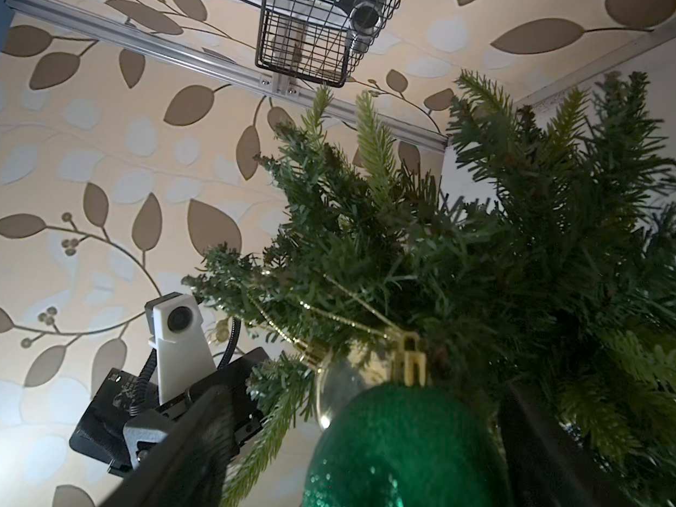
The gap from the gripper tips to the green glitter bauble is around 0.022 metres.
